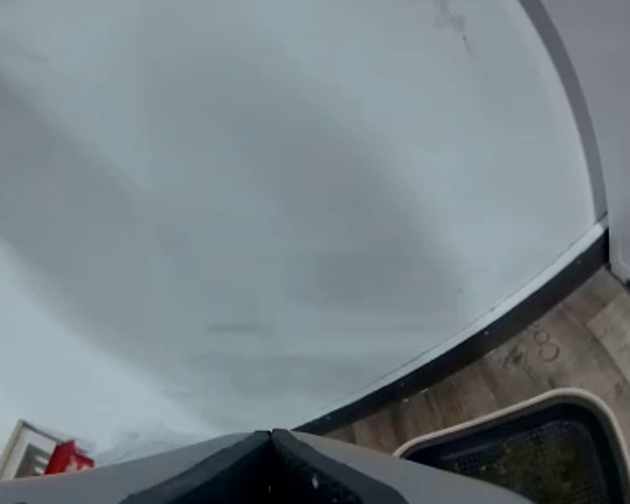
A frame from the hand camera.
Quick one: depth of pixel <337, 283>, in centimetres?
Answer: 31.9 centimetres
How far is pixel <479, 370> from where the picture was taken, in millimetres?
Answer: 408 millimetres
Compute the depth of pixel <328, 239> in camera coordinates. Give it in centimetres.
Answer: 28.8 centimetres
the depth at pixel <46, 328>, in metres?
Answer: 0.291 metres
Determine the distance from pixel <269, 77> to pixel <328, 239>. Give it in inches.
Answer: 6.5 inches
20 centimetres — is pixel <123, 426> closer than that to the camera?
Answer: Nope
